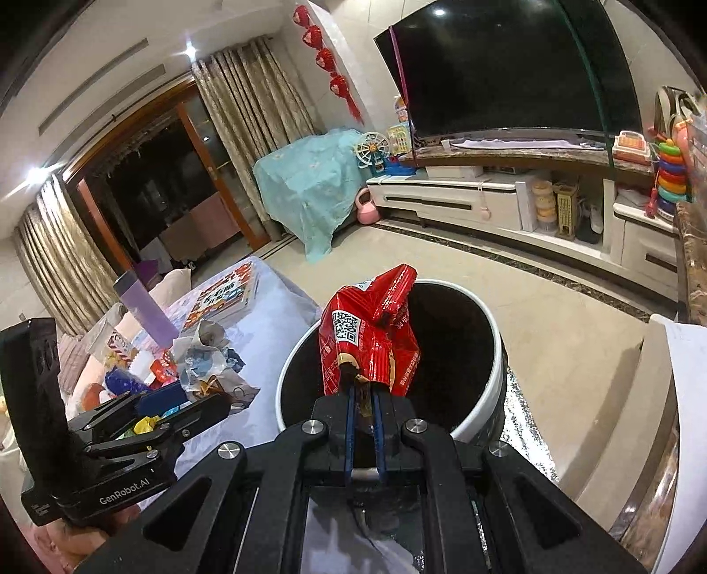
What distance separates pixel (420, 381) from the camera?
I'd say 290 mm.

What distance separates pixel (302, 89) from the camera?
I'd say 2079 mm.

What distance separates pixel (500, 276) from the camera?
I'd say 950 mm.

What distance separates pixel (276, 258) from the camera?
I'd say 2182 mm.

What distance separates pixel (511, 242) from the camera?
I'd say 1021 mm.

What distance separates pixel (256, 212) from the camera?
I'd say 2510 mm.

